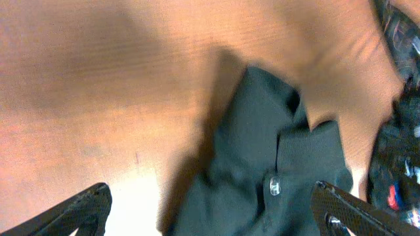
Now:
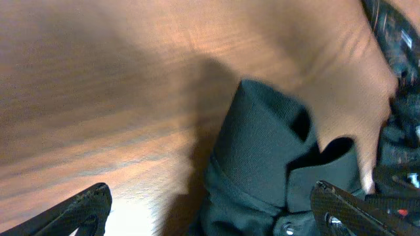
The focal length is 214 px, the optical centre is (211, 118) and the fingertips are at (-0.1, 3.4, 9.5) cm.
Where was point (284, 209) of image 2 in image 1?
[273, 168]
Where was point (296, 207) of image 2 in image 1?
[281, 166]
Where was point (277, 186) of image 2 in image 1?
[269, 149]
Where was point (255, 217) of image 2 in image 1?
[249, 172]
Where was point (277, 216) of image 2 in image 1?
[267, 172]
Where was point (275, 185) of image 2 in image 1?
[268, 148]
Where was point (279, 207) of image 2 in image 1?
[269, 166]
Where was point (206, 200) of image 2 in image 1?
[212, 157]
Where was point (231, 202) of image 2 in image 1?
[231, 158]
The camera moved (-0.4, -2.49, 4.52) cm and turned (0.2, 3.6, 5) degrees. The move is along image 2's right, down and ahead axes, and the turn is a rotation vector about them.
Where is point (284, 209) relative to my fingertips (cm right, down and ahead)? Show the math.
Match in image 1: (273, 168)
Lens distortion: small
With the camera's turn undone = (273, 168) rotated by (-0.2, -3.6, -5) degrees = (263, 163)
Disparity in y = 163 - 209 = -46 px
Pixels from centre = 163 - 118 = 45 px
Depth = (focal length * move down - pixels from centre * move ahead) / disparity = (214 * (-2.49) - 45 * 4.52) / (-46) = (-532.86 - 203.4) / (-46) = -736.26 / (-46) = 16.0 cm
Right of the camera = (x - centre x) * depth / focal length = (284 - 211) * 16.0 / 214 = 5.5 cm
Down from the camera = (y - centre y) * depth / focal length = (209 - 118) * 16.0 / 214 = 6.8 cm
Offset = (right, down, depth) - fingertips = (5.5, 6.8, 16.0) - (-0.1, 3.4, 9.5) = (5.6, 3.4, 6.5) cm
Between the fingers? no
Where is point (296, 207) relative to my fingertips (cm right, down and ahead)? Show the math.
Match in image 1: (281, 166)
Lens distortion: small
With the camera's turn undone = (281, 166) rotated by (-0.2, -3.6, -5) degrees = (270, 160)
Disparity in y = 160 - 207 = -47 px
Pixels from centre = 160 - 118 = 42 px
Depth = (focal length * move down - pixels from centre * move ahead) / disparity = (214 * (-2.49) - 42 * 4.52) / (-47) = (-532.86 - 189.84) / (-47) = -722.7 / (-47) = 15.4 cm
Right of the camera = (x - centre x) * depth / focal length = (296 - 211) * 15.4 / 214 = 6.1 cm
Down from the camera = (y - centre y) * depth / focal length = (207 - 118) * 15.4 / 214 = 6.4 cm
Offset = (right, down, depth) - fingertips = (6.1, 6.4, 15.4) - (-0.1, 3.4, 9.5) = (6.2, 3.0, 5.9) cm
Between the fingers? no
